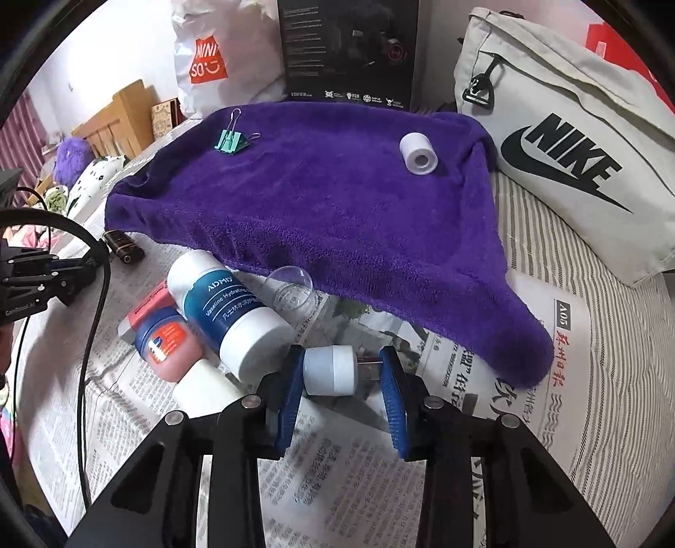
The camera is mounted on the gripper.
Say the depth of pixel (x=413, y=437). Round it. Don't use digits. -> six centimetres
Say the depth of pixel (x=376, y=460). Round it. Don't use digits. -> ten centimetres
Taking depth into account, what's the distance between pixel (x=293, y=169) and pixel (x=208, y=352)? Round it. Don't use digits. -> seventeen centimetres
